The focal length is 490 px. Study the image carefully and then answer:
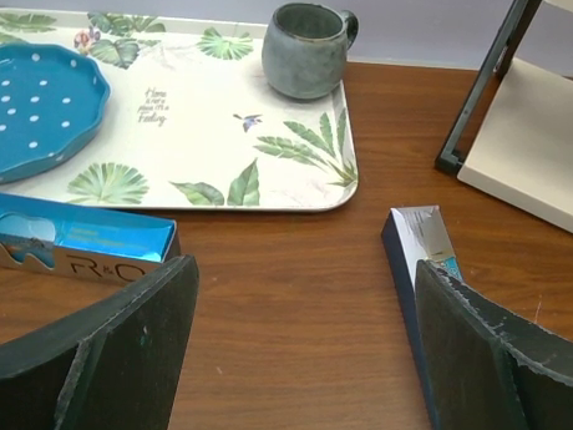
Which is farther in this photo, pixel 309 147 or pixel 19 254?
pixel 309 147

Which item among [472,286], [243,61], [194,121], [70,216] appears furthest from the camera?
[243,61]

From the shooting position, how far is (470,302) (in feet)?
0.342

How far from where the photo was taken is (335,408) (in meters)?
0.367

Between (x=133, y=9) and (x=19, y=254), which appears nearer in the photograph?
(x=19, y=254)

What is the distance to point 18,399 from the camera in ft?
0.218

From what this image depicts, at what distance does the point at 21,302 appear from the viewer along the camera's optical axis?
405 mm

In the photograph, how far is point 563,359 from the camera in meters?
0.074

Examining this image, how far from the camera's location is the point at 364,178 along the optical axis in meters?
0.507

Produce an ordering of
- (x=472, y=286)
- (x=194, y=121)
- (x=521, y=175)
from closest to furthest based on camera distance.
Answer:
(x=472, y=286) → (x=521, y=175) → (x=194, y=121)

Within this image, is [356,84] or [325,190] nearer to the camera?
[325,190]

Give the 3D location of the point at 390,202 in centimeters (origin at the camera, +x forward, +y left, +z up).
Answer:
(49.0, -10.7, 1.3)

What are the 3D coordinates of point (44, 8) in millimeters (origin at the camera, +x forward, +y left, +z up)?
(623, 303, 260)

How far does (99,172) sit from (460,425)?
0.443 meters

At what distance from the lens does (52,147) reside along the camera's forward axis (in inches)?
18.92

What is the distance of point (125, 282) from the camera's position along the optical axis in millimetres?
411

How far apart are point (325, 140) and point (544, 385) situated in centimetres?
48.0

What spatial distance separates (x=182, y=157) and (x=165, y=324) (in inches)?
15.46

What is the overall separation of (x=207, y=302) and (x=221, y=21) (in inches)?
15.45

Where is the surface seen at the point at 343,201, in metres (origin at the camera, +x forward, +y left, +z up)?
(0.467, -0.055, 0.013)

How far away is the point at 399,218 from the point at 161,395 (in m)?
0.332

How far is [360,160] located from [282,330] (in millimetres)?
213

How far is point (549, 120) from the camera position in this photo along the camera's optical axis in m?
0.548
